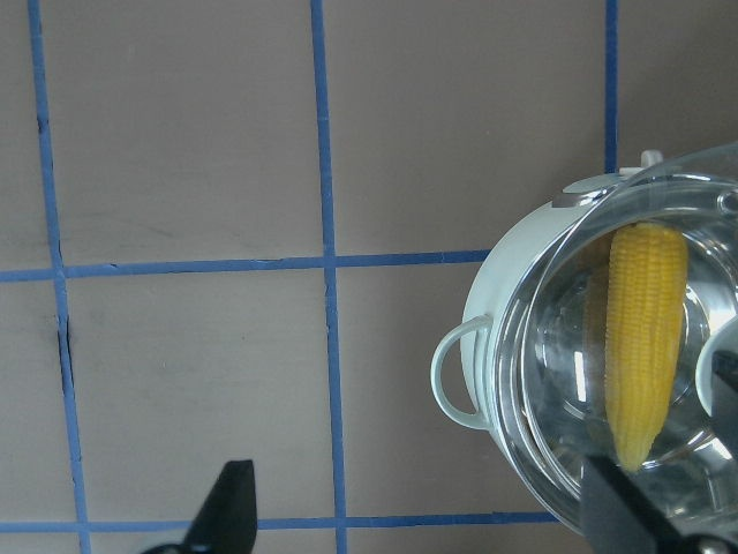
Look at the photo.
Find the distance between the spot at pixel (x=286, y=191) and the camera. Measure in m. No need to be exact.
0.46 m.
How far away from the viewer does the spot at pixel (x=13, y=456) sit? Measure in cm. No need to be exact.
49 cm.
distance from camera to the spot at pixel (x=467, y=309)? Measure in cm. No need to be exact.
42 cm.
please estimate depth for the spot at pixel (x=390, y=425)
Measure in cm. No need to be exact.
48 cm.
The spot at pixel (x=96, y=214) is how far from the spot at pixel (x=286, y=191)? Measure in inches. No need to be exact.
7 in.
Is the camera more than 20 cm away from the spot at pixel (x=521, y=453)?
Yes.
